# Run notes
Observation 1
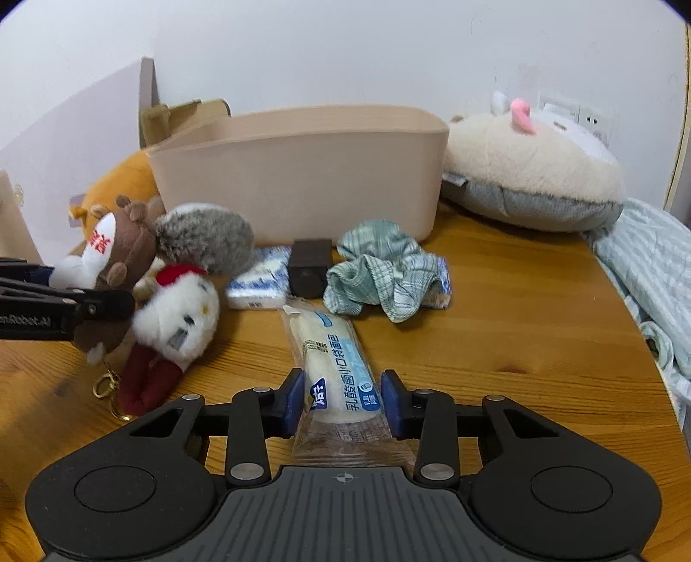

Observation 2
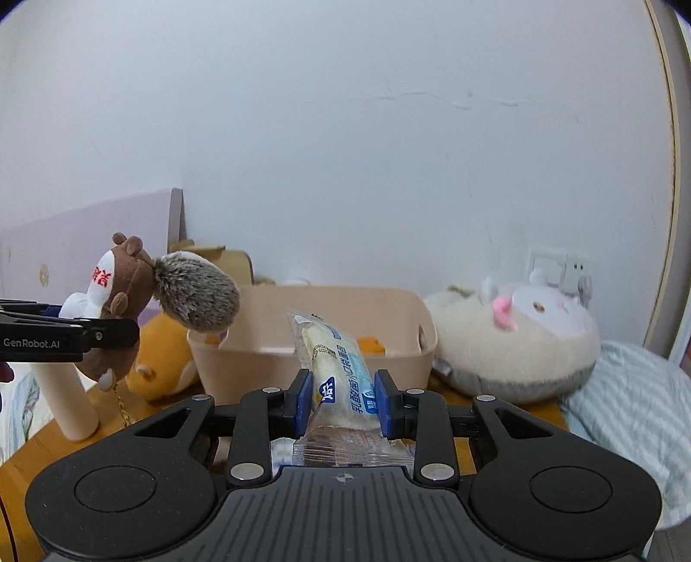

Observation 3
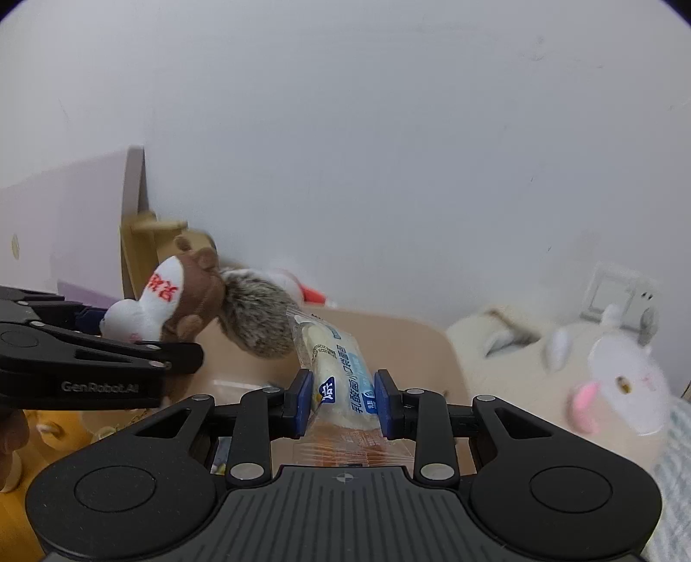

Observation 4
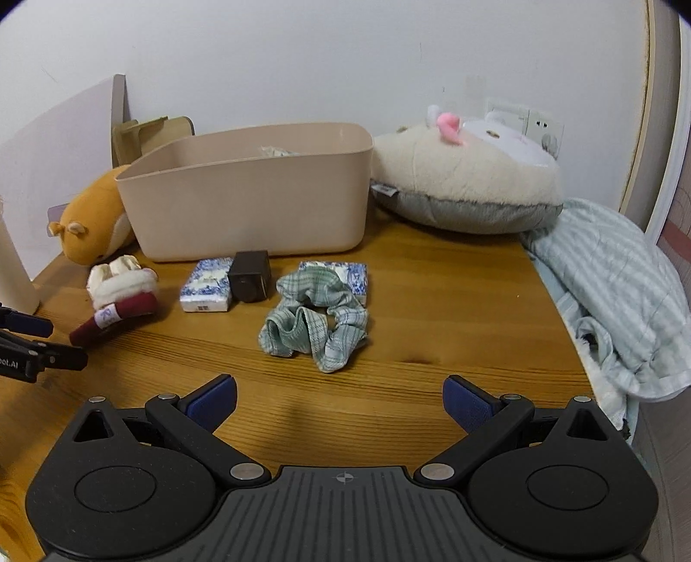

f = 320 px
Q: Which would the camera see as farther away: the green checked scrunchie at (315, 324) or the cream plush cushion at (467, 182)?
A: The cream plush cushion.
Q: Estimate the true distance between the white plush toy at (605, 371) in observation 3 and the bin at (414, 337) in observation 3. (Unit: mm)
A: 194 millimetres.
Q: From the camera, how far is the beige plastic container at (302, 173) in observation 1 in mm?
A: 250 millimetres.
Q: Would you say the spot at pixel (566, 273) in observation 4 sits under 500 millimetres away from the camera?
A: Yes.
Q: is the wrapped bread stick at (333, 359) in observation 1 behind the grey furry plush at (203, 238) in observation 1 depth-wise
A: No.
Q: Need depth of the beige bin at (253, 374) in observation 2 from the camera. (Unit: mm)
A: 335 millimetres.
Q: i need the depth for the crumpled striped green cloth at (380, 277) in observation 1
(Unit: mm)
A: 206 millimetres.
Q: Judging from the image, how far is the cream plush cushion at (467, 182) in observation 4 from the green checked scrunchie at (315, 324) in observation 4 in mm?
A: 224 millimetres.
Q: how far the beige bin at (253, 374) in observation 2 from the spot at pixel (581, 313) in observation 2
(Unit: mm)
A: 457 millimetres.
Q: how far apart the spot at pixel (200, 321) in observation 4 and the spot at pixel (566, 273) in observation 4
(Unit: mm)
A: 439 millimetres.
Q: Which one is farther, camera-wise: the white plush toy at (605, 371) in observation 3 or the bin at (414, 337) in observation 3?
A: The bin.
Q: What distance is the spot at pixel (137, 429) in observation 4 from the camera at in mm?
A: 75 millimetres.
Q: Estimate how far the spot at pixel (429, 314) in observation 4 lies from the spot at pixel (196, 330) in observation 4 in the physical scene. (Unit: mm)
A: 209 millimetres.
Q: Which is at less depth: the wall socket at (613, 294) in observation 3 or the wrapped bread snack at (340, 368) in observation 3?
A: The wrapped bread snack.
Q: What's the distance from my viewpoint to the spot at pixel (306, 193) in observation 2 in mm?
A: 630 millimetres.
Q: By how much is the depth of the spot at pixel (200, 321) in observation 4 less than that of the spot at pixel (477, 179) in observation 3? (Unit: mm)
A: 96 millimetres.
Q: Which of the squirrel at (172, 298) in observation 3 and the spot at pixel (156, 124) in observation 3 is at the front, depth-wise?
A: The squirrel at (172, 298) in observation 3.
